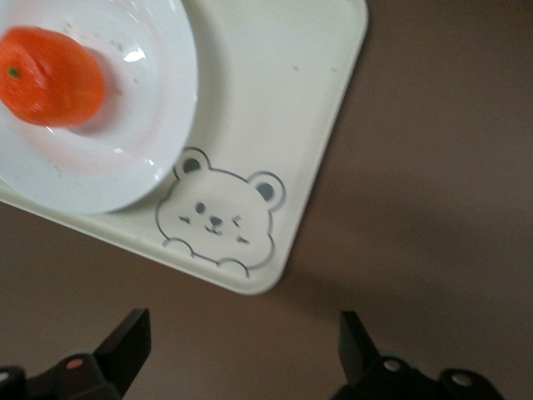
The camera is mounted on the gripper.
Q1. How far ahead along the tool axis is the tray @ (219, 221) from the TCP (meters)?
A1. 0.13

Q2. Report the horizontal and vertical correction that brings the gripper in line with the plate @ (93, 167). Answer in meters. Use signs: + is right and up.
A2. (-0.15, 0.08)

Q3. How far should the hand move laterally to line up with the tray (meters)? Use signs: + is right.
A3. -0.03

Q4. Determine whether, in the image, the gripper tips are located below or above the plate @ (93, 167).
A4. below

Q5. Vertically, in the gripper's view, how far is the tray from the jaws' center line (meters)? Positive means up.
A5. 0.03

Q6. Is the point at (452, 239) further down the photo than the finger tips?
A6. no

